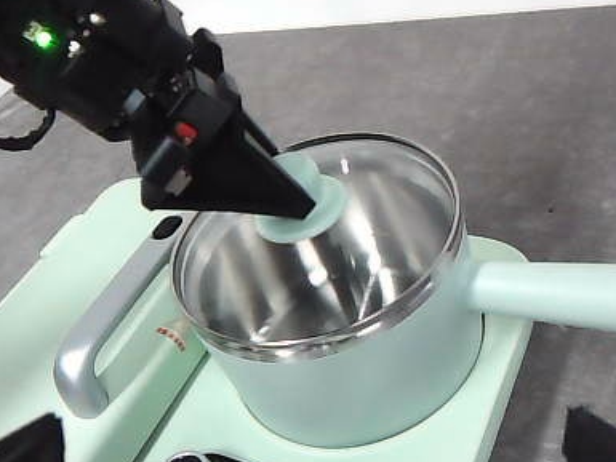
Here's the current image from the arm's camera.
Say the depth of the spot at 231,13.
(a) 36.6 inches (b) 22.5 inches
(a)
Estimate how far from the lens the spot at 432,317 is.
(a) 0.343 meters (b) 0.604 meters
(a)
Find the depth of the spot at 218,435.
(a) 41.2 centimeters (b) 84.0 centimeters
(a)
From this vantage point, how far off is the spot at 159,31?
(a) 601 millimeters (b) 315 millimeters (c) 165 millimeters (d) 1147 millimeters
(b)
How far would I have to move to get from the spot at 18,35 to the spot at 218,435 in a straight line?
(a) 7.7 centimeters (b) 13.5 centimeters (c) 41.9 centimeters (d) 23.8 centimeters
(d)
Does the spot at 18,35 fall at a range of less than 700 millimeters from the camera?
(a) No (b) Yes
(b)
